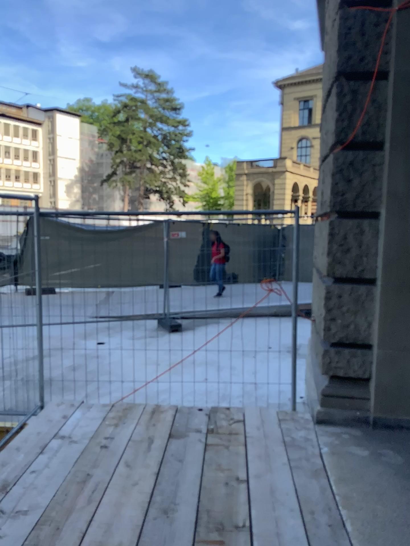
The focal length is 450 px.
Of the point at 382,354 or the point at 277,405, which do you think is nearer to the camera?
the point at 382,354

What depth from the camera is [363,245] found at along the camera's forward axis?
342 centimetres

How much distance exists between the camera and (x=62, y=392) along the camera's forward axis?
13.5 ft

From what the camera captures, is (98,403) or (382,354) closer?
(382,354)

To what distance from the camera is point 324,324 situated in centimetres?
356

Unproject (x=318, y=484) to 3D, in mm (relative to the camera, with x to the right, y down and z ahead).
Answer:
(688, 1311, 2725)

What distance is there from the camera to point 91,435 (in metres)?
3.32

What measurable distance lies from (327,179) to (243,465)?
2.15 metres

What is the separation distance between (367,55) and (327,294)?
1797 millimetres

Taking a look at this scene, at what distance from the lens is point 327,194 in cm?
348

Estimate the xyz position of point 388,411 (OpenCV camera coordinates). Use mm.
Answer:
(1400, 1099, 3428)

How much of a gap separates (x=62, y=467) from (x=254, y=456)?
49.5 inches

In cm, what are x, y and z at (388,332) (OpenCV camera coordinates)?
(135, 48, 330)

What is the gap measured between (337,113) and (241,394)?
3.01m

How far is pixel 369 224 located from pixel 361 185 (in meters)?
0.30

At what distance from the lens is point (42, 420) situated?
354 cm

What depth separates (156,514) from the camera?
243 cm

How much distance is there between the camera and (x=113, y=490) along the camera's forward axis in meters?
2.64

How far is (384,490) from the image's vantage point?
2658 mm

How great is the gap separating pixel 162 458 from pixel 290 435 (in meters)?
0.99

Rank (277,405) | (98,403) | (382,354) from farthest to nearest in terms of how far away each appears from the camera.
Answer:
1. (277,405)
2. (98,403)
3. (382,354)

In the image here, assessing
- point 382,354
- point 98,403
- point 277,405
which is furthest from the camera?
point 277,405
